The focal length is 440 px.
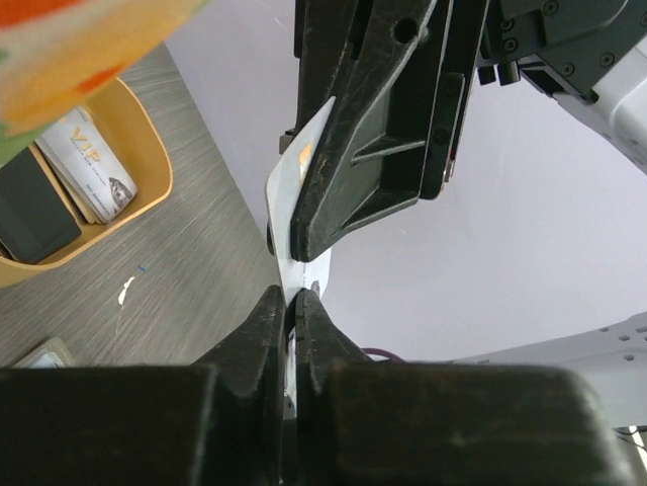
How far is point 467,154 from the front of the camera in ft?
1.82

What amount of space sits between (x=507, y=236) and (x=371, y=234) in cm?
18.0

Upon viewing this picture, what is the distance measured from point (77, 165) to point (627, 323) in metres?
0.39

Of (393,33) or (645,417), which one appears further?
(645,417)

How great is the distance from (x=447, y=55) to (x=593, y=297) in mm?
574

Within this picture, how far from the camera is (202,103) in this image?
53.6 cm

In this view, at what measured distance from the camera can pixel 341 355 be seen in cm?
8.8

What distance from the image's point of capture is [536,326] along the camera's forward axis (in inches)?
25.50

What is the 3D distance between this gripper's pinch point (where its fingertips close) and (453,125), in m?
0.09

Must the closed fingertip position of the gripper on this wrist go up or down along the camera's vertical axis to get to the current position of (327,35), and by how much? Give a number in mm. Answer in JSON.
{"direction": "up", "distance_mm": 86}

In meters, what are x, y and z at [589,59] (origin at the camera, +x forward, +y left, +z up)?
(0.222, -0.130, 0.090)

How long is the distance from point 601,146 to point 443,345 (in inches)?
13.42

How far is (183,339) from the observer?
0.35 m

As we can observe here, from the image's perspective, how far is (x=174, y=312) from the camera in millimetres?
352

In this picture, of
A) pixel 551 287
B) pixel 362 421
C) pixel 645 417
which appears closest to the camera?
pixel 362 421

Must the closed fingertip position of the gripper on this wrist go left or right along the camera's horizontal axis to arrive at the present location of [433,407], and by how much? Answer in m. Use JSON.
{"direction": "right", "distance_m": 0.020}

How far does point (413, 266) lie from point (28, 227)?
496 millimetres

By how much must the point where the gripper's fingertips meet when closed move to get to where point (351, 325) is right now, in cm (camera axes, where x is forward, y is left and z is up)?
(53.8, -5.5, -11.0)

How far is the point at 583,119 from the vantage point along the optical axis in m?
0.27

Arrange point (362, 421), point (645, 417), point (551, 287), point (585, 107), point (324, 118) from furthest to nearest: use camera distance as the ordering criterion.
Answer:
point (551, 287) → point (645, 417) → point (585, 107) → point (324, 118) → point (362, 421)

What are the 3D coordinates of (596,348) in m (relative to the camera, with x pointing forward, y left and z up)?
(0.307, -0.186, -0.072)

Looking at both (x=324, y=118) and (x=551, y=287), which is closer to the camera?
(x=324, y=118)

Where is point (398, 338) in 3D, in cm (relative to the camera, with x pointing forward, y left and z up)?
(68.6, -11.6, -14.9)

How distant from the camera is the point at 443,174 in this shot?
0.18m

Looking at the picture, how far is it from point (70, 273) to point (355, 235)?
408 mm

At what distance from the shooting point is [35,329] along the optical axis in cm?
23.1

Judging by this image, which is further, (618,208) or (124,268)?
(618,208)
